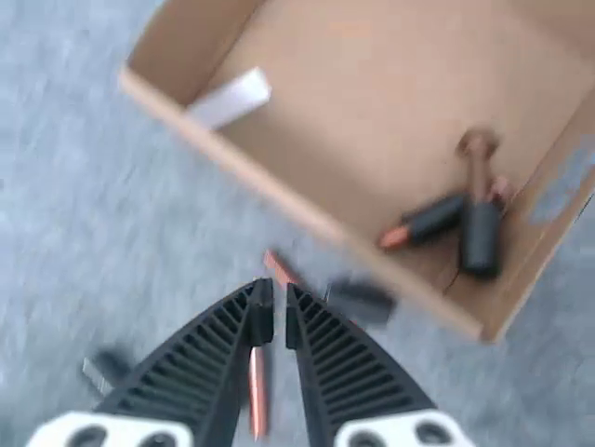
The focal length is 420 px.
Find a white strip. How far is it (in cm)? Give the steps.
Location: (231, 99)
Opposite edges: (221, 86), (239, 117)
Size in the image = √((239 - 221)² + (117 - 86)²) = 36 px
Real size ≈ 2.1 cm
Distance = focal length · real size / size in the image = 420 · 2.1 / 36 = 24.5 cm
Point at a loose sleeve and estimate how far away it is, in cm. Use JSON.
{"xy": [359, 301], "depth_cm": 21.6}
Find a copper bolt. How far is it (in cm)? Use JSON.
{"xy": [255, 391], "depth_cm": 21.8}
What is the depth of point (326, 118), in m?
0.242
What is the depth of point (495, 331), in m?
0.164
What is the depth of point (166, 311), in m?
0.232
